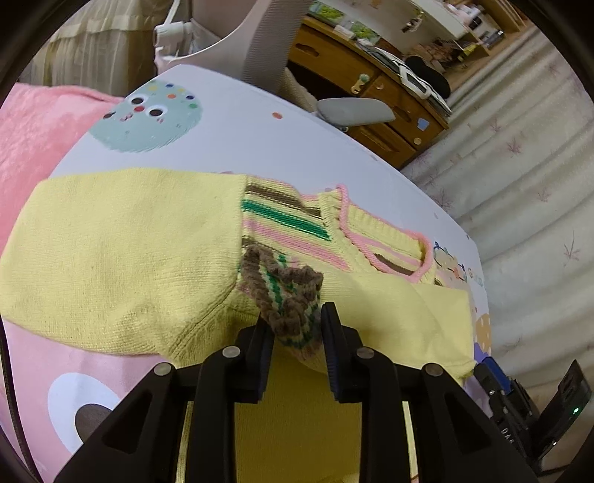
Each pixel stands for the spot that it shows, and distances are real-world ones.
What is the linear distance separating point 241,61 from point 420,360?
0.410 metres

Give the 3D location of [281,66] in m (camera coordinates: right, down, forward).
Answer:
(-0.020, -0.259, 0.242)

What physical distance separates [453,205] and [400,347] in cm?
72.6

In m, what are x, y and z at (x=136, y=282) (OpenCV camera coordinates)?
(-0.089, 0.017, 0.105)

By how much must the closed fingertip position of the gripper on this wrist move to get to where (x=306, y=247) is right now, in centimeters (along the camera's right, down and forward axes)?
(0.7, -3.8, 3.4)

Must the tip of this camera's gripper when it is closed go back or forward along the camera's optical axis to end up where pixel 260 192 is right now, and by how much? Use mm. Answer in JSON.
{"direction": "forward", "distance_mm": 24}

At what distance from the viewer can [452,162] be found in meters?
0.651

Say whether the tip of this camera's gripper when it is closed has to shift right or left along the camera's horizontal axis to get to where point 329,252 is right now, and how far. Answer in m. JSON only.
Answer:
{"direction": "right", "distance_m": 0.026}

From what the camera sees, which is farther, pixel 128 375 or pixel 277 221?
pixel 277 221

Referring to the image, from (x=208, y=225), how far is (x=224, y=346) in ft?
0.232

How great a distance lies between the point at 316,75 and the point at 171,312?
0.863 metres

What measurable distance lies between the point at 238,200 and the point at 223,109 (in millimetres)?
131

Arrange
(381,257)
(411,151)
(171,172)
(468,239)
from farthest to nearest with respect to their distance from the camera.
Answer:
(411,151) > (468,239) > (381,257) > (171,172)

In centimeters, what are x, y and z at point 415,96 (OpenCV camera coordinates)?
(41.4, -54.1, 57.6)

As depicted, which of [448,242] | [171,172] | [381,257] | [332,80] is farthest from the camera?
[332,80]

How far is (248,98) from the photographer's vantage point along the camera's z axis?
0.732ft

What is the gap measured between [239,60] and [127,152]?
219 mm

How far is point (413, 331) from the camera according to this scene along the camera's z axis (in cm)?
16.7

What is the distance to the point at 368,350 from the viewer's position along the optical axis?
0.076 m

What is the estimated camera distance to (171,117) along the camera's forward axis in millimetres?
163

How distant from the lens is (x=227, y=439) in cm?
4.1

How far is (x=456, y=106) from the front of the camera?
0.650 m

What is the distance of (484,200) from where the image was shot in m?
0.506

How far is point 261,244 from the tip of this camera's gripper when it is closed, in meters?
0.047

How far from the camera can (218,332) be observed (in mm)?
110

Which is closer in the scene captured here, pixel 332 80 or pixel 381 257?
pixel 381 257
